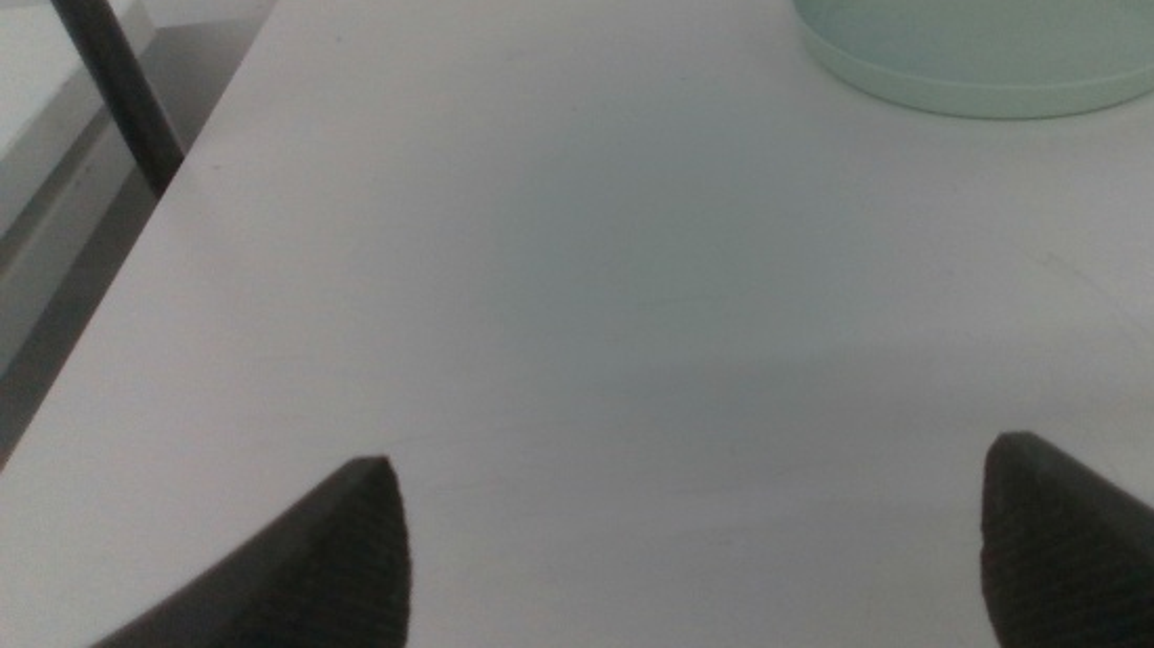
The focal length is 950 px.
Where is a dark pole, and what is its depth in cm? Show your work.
Pixel: (95, 38)
Edges: (76, 47), (120, 23)
Size in the image = sqrt((120 - 76)^2 + (47 - 23)^2) = 50 px
True size: about 1.9 cm
Distance from the camera = focal length * true size / size in the image = 950 * 1.9 / 50 = 36.1 cm
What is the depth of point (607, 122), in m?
0.41
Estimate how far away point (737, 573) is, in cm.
23.5
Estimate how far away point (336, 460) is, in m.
0.28
